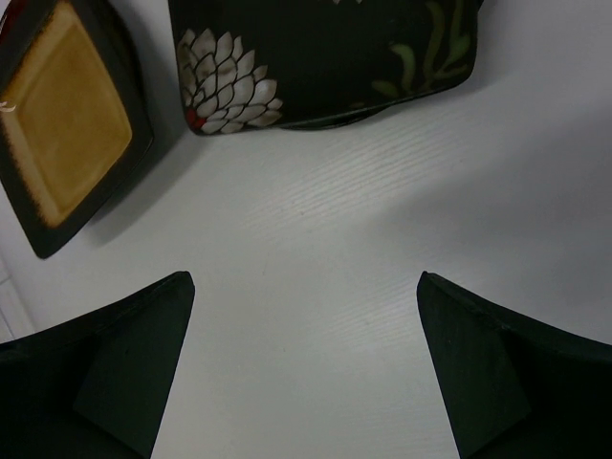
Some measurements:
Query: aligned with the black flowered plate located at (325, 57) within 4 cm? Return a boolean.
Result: true
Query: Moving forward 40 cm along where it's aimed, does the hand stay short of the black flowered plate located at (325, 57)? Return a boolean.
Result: false
